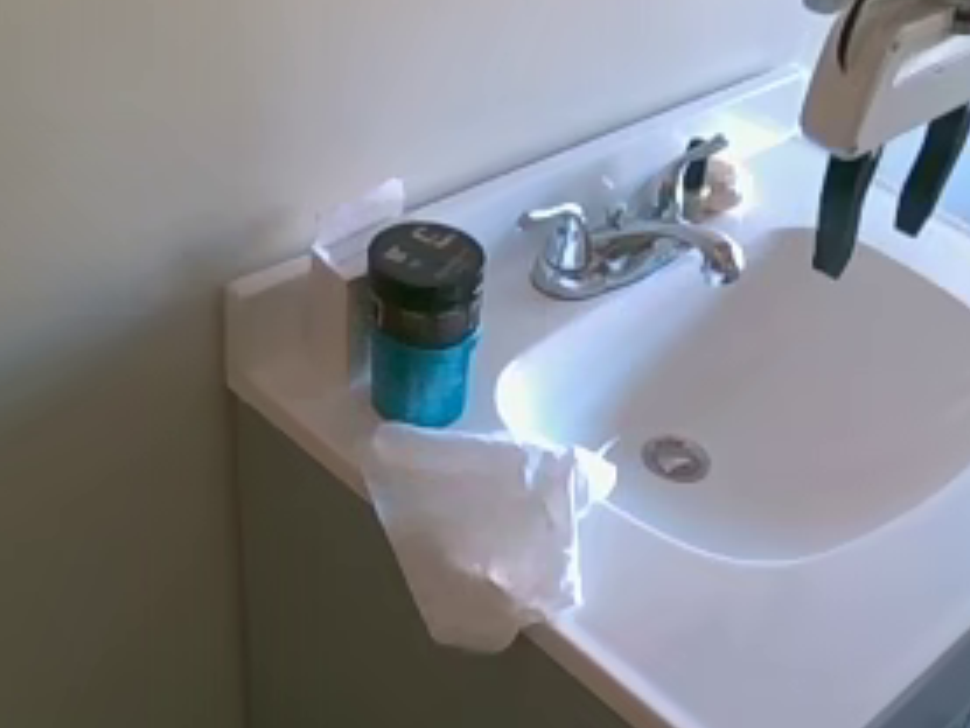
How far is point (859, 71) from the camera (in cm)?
70.0
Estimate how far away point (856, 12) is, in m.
0.682
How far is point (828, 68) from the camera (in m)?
0.711
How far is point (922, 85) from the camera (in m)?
0.746
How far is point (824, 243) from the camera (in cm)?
81.7
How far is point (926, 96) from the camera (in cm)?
75.6
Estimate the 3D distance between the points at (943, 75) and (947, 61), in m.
0.008
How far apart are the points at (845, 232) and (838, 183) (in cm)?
3.1
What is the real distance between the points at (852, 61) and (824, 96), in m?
0.024
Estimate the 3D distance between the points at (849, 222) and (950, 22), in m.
0.121
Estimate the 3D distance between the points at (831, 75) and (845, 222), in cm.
10.7
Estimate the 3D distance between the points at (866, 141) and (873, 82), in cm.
3.8
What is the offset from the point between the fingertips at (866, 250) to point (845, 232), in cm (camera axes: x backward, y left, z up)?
5.9, 2.5, 0.0
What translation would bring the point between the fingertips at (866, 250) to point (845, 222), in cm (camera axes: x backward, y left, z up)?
6.3, 2.6, 0.5
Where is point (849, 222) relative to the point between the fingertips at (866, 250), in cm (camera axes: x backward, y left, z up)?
6.5, 2.4, 0.5
